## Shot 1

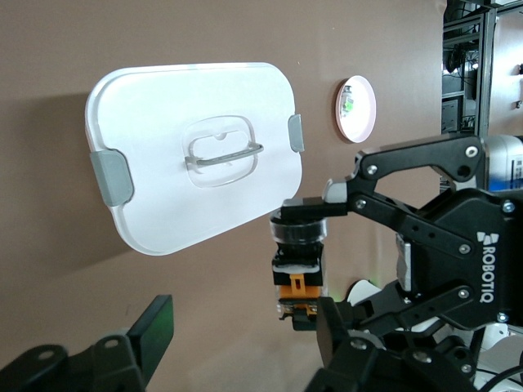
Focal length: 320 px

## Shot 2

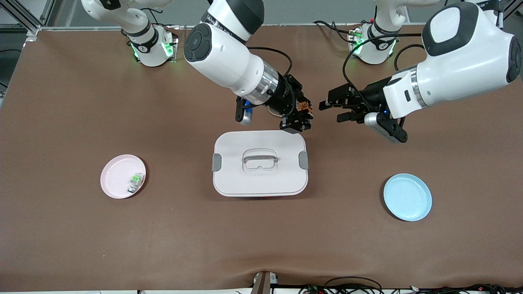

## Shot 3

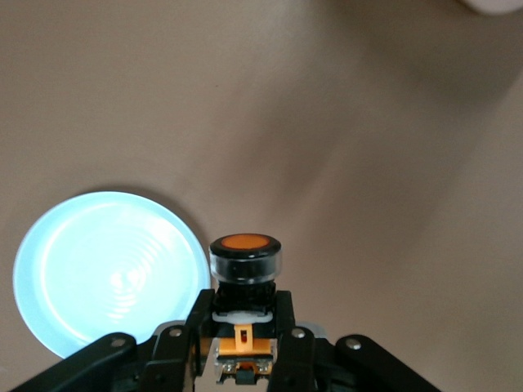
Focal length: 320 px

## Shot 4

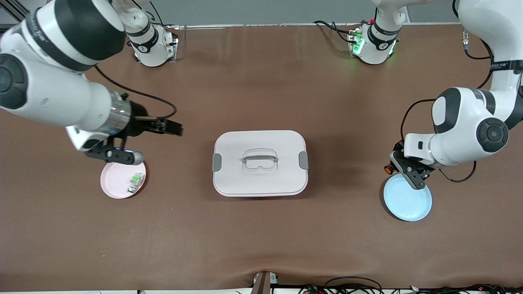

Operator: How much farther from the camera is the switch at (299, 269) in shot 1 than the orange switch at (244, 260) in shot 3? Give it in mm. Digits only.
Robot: 47
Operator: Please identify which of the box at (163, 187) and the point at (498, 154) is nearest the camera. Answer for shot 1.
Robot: point at (498, 154)
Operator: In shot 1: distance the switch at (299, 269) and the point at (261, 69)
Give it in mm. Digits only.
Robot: 392
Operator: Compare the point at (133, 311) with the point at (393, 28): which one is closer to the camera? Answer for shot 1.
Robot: point at (133, 311)
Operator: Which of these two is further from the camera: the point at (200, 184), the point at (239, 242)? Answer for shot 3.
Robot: point at (200, 184)
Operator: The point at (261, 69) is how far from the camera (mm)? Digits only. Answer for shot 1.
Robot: 490
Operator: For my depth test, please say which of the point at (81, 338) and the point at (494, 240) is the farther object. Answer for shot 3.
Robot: point at (494, 240)
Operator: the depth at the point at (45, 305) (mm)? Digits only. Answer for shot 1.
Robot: 467
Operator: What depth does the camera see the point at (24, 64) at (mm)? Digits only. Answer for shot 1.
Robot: 420
